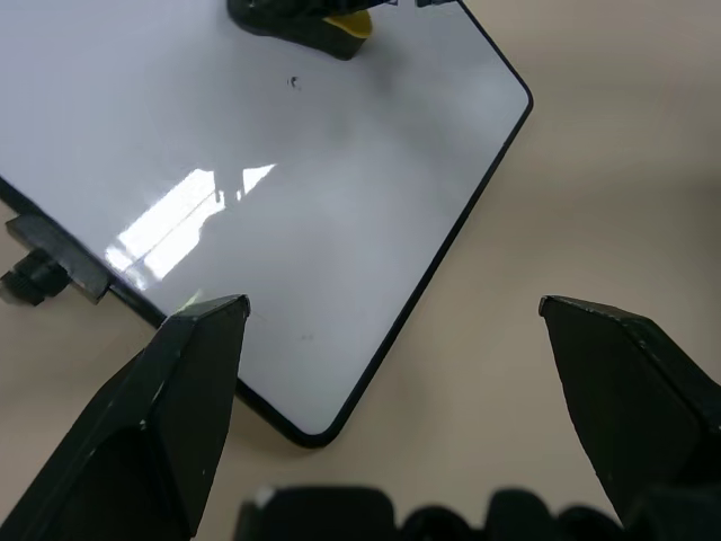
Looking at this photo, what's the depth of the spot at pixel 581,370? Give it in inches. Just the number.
3.4
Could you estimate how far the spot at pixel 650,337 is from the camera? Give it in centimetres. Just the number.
7.2
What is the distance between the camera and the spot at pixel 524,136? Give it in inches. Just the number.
11.8
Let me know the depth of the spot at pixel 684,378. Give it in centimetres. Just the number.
6.4
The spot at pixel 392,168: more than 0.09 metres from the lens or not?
yes
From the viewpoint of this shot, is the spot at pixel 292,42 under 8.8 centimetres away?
no
